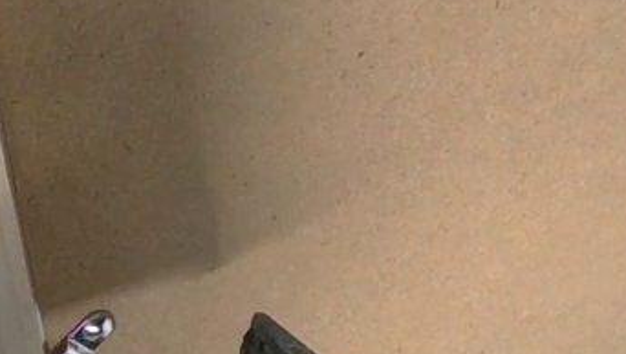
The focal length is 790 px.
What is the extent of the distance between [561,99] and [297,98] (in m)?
0.075

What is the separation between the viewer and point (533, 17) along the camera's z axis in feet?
0.610

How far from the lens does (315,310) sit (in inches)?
7.54

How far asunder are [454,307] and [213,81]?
4.19 inches

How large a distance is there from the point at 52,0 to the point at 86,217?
41mm

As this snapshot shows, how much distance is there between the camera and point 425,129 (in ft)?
0.603

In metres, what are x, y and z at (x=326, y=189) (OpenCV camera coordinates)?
(0.002, 0.003, 0.175)

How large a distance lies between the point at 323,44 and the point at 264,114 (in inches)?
0.67

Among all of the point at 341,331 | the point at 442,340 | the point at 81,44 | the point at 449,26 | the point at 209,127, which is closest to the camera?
the point at 81,44

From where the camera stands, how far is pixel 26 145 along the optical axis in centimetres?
13.0

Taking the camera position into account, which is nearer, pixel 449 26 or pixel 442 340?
pixel 449 26

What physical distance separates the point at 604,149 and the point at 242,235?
0.347 ft

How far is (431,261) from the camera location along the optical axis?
0.207m

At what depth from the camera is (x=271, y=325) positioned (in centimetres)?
13.4

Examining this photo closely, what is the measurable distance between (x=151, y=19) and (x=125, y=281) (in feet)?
0.175

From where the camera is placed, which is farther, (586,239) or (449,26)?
(586,239)

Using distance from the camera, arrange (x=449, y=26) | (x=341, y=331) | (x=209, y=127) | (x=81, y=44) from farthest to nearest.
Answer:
(x=341, y=331)
(x=449, y=26)
(x=209, y=127)
(x=81, y=44)

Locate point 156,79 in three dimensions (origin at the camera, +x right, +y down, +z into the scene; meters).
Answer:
(-0.028, -0.017, 0.140)

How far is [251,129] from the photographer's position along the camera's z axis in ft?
0.514

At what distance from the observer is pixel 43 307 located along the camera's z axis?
14.6 centimetres

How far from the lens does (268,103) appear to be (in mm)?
156

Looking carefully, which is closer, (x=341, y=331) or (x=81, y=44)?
(x=81, y=44)

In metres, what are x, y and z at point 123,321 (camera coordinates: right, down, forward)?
(-0.039, 0.030, 0.159)
